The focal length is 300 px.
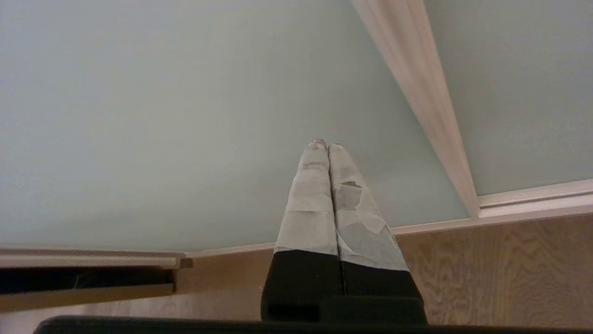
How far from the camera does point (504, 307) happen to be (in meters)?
0.63

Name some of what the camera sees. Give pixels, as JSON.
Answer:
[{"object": "pale frame strip", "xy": [417, 83]}]

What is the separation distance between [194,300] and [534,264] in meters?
1.01

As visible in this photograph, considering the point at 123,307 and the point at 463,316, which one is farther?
the point at 123,307

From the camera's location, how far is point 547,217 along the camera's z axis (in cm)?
62.9

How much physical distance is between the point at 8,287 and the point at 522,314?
1288 mm

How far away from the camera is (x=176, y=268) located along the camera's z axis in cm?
113.4

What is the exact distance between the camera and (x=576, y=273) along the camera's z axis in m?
0.59

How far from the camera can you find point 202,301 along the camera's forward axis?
3.410 ft

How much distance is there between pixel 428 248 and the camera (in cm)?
73.0

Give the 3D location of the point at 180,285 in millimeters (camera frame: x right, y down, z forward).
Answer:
(-445, 444, 1116)

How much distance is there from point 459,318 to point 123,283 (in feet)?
3.53

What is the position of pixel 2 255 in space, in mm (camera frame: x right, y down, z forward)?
(-705, 210, 701)

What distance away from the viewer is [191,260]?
111.2 cm

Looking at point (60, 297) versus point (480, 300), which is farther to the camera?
point (60, 297)

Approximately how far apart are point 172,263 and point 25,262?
1.401ft

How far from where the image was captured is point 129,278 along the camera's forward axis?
3.595ft
